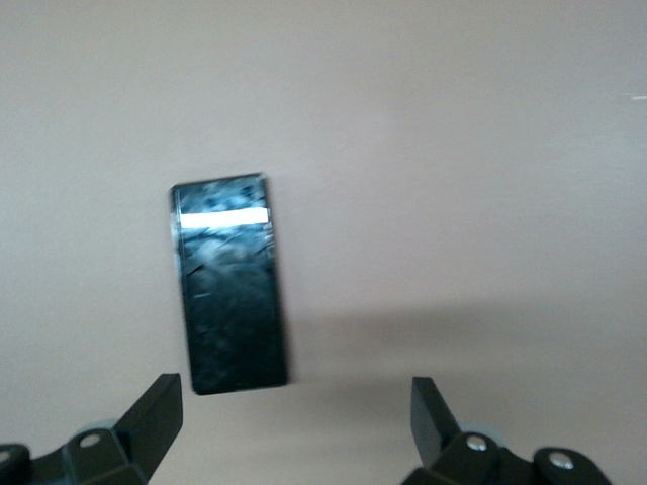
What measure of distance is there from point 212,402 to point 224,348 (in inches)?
1.83

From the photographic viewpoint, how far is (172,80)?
299 millimetres

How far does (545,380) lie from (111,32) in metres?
0.425

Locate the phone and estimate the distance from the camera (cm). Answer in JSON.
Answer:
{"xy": [227, 284], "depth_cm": 28.4}

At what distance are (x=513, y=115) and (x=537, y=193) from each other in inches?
2.46

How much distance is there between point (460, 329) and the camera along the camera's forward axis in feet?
0.961

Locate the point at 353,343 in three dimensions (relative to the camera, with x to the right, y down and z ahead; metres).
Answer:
(0.020, 0.074, 0.293)

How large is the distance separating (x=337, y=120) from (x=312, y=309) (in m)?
0.145

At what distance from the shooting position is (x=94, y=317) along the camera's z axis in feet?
0.964

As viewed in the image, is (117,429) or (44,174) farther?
(44,174)

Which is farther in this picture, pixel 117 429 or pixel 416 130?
pixel 416 130

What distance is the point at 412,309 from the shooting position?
29.4 cm

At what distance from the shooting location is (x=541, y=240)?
0.295 m

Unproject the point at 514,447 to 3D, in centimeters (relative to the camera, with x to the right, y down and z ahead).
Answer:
(14.1, 15.2, 29.0)

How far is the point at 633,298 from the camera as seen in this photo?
29.3 centimetres

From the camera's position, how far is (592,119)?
0.298 meters

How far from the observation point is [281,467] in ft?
0.953

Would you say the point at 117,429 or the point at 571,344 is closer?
the point at 117,429
